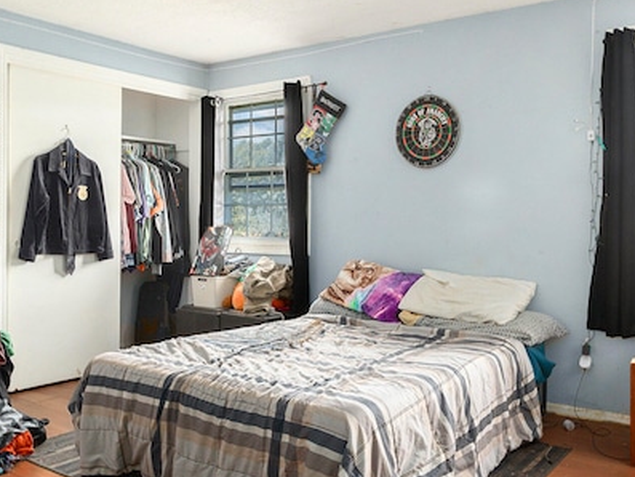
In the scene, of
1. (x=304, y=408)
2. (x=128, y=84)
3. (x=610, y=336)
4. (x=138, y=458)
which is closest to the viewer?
(x=304, y=408)

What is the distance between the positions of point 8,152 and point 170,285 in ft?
6.13

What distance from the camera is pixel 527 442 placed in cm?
327

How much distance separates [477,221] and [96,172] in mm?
2931

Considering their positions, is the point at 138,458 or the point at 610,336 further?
the point at 610,336

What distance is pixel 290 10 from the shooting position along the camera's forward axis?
4.14 m

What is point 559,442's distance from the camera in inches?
130

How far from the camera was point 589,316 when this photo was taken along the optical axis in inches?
140

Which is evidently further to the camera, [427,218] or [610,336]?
[427,218]

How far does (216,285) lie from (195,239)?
0.93 metres

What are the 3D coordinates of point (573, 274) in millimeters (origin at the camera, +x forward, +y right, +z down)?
(3693, 1597, 224)

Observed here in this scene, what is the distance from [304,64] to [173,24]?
41.5 inches

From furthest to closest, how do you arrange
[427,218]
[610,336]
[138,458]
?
[427,218] → [610,336] → [138,458]

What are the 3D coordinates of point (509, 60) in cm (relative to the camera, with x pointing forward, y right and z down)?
(393, 126, -117)

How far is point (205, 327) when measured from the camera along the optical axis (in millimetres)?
4718

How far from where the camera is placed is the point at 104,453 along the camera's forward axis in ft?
9.49

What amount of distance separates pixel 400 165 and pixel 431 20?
103cm

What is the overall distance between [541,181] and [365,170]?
1.35 m

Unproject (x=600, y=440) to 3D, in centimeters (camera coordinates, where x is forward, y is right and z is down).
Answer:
(328, 158, 113)

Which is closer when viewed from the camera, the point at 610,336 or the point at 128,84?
the point at 610,336

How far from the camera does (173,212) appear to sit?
5617 mm

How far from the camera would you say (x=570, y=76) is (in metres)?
3.70

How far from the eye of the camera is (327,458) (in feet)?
6.96
